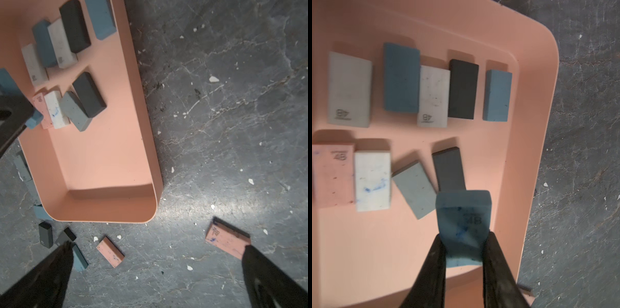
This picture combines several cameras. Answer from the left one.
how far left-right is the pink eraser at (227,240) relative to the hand 7.9 cm right, approximately.
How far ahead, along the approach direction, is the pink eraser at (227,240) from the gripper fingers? 7.9 cm forward.
